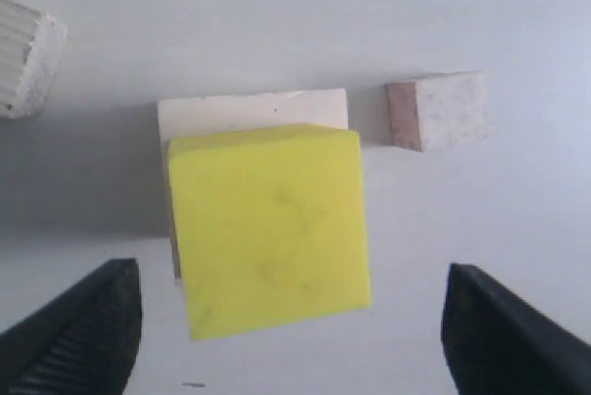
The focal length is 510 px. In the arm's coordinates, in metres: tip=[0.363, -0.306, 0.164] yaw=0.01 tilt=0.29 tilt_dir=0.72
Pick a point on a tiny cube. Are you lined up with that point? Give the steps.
Tiny cube: pixel (438, 111)
Where the gripper would land: (271, 246)
Offset right in the picture ≈ 0.109 m
Offset up in the picture ≈ 0.033 m
Picture right, in the arm's axes = (cos(yaw), sin(yaw)) = (cos(0.01), sin(0.01)) = (1.000, 0.010)
Picture up, in the arm's axes = (-sin(yaw), cos(yaw)) = (-0.010, 1.000)
Move = offset right * picture right + offset up * picture up = 0.109 * (1.000, 0.010) + 0.033 * (-0.010, 1.000) = (0.109, 0.034) m
Target = tip + move = (0.363, -0.306) + (0.109, 0.034) = (0.472, -0.272) m
Distance to move = sqrt(0.109^2 + 0.034^2) = 0.114 m
Lined up (within 0.02 m)? 0.114 >= 0.02, so no
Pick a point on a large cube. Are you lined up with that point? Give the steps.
Large cube: pixel (269, 199)
Where the gripper would land: (271, 246)
Offset right in the picture ≈ 0.000 m
Offset up in the picture ≈ 0.014 m
Picture right, in the arm's axes = (cos(yaw), sin(yaw)) = (cos(0.01), sin(0.01)) = (1.000, 0.010)
Picture up, in the arm's axes = (-sin(yaw), cos(yaw)) = (-0.010, 1.000)
Move = offset right * picture right + offset up * picture up = 0.000 * (1.000, 0.010) + 0.014 * (-0.010, 1.000) = (0.000, 0.014) m
Target = tip + move = (0.363, -0.306) + (0.000, 0.014) = (0.363, -0.292) m
Distance to move = sqrt(0.000^2 + 0.014^2) = 0.014 m
Lined up (within 0.02 m)? 0.014 < 0.02, so yes
